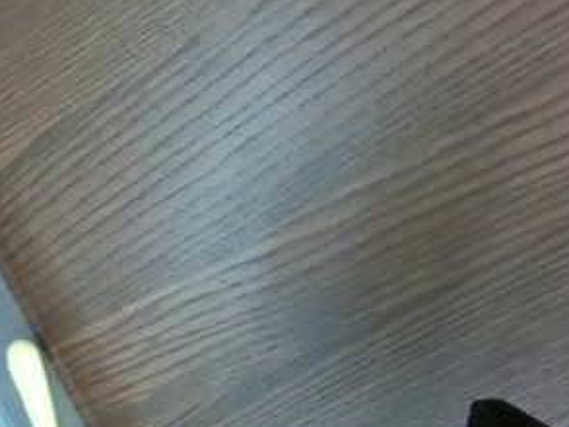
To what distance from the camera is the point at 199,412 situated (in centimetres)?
37.9

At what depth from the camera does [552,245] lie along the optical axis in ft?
1.19

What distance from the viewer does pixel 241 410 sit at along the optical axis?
0.38m

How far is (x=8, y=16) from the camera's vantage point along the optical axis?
1.205 feet

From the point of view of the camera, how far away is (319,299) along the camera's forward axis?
0.37m

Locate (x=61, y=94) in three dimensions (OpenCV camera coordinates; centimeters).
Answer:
(-13.7, -7.3, 36.9)

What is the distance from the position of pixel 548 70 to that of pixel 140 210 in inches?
9.29

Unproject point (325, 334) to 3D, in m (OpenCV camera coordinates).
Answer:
(0.022, 0.070, 0.372)

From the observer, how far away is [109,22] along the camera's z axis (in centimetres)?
36.5

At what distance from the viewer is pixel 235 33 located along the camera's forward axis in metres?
0.36

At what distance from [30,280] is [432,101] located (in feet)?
0.85

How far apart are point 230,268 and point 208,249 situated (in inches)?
0.67

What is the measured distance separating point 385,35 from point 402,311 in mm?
154

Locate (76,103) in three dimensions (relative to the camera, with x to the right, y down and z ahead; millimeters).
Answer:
(-127, -67, 369)

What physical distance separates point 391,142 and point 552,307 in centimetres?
12.3

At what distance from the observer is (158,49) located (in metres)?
0.36

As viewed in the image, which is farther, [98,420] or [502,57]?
[98,420]

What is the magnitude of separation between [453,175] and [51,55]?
24.5 cm

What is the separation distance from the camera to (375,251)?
368mm
